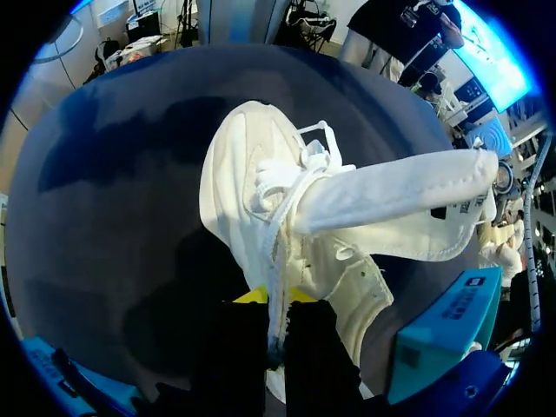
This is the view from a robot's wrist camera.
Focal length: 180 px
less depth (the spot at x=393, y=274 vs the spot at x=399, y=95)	The spot at x=393, y=274
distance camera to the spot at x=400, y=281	0.230 m
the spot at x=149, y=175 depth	0.186 m
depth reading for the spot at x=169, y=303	0.159 m
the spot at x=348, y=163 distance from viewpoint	0.254 m
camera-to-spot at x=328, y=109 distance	0.276 m
